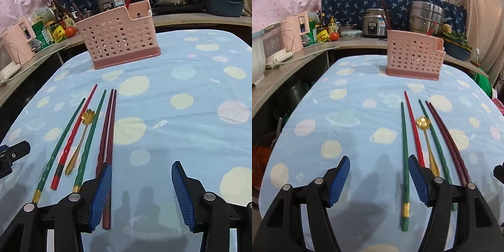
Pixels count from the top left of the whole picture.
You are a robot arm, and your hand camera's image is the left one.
the maroon chopsticks at (110, 135) z distance from camera (cm)	22.4
depth to the surface at (169, 108) (cm)	22.5
Euclidean the maroon chopsticks at (110, 135)–the surface at (104, 9) (cm)	91.1
true distance the surface at (169, 108) to the surface at (21, 201) (cm)	27.3
the surface at (202, 148) camera range (cm)	16.5
shallower of the surface at (21, 201) and the surface at (165, 3)	surface at (21, 201)
closer to camera (the surface at (199, 31) vs the surface at (17, 114))	surface at (199, 31)
